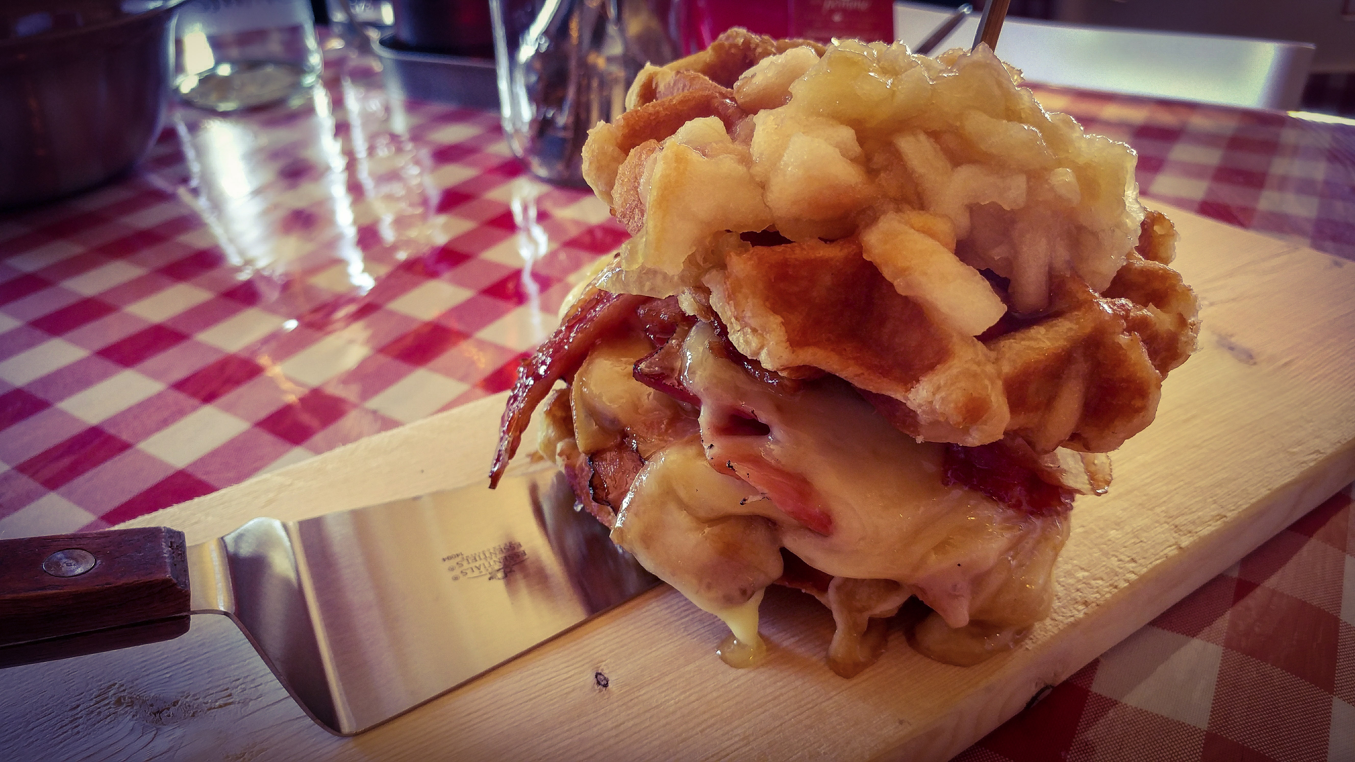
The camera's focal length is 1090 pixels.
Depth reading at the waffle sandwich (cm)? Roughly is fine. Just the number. 21
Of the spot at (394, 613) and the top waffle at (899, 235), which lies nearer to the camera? top waffle at (899, 235)
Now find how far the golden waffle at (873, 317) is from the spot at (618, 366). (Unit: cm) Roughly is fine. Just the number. 7
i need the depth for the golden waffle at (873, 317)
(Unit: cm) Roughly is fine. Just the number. 21
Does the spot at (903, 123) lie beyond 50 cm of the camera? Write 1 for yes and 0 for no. 0
